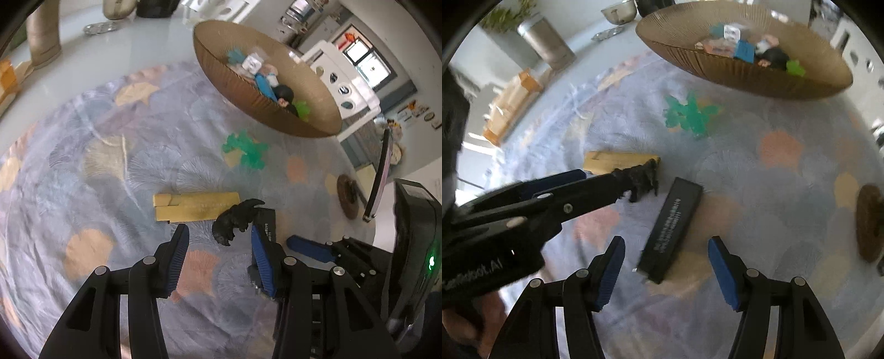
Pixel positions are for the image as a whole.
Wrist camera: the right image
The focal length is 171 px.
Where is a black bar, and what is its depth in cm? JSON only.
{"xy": [671, 229], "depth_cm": 12.3}
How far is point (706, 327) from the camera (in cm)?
10.5
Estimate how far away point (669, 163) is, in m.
0.146
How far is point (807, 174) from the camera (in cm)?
11.4
